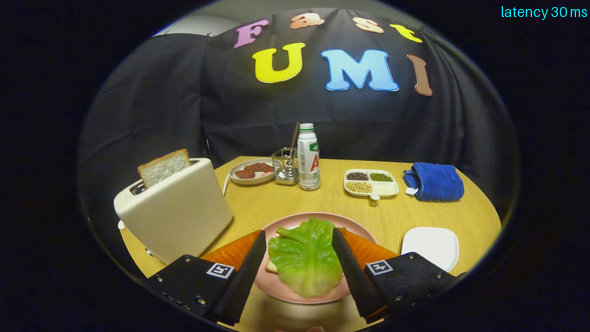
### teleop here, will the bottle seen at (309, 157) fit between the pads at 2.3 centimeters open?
no

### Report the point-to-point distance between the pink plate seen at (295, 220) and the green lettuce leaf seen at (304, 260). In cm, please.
about 11.0 centimeters

